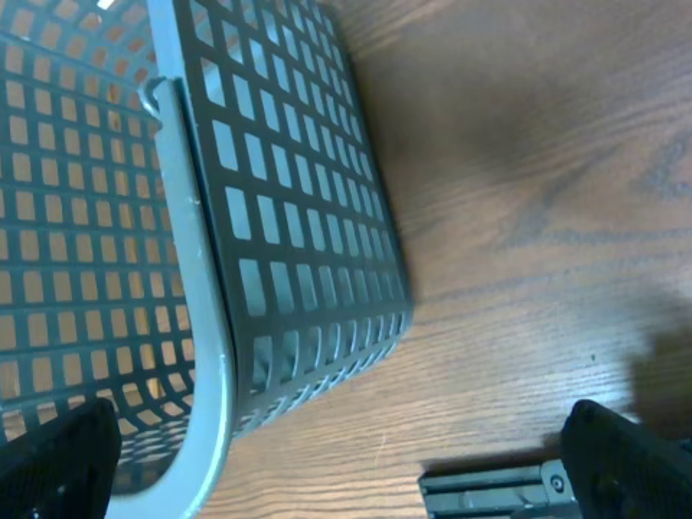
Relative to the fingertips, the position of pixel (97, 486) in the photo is lower.
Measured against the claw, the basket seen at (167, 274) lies left.
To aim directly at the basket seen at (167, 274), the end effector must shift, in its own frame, down.
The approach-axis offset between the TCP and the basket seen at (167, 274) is 30.2 cm.
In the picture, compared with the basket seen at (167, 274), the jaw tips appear lower.
